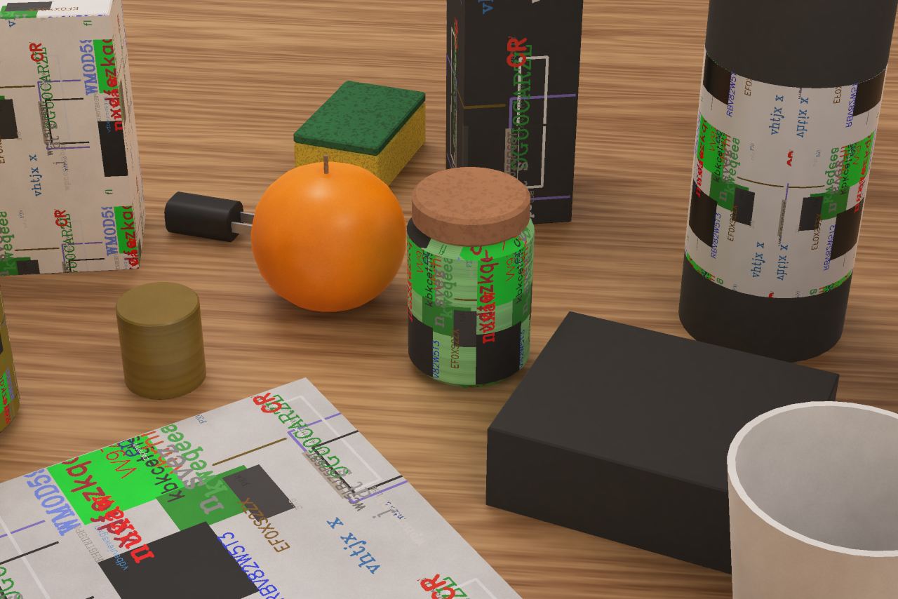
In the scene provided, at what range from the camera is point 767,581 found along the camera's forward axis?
554 millimetres

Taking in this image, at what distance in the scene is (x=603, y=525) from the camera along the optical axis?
2.227 feet

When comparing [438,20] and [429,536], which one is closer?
[429,536]

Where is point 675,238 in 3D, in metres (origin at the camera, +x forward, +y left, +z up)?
(0.911, -0.133, 0.036)

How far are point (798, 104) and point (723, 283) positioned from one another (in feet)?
0.352

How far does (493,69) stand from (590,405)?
0.822 feet

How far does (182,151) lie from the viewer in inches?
39.52

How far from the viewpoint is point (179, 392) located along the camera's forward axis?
2.526ft

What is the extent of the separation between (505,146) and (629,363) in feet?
0.706

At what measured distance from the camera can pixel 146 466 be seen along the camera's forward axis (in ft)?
2.377

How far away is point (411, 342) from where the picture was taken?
783 millimetres

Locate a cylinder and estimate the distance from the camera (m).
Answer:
[161, 340], 0.751 m

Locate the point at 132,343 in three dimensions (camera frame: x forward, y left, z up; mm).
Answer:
(755, 154, -21)

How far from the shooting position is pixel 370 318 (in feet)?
2.738

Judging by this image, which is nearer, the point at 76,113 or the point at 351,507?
the point at 351,507

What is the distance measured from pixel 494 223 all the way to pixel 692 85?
0.414 meters

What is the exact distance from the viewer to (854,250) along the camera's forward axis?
790 millimetres

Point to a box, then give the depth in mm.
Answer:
(635, 435), 674 mm

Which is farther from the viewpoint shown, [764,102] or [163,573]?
[764,102]
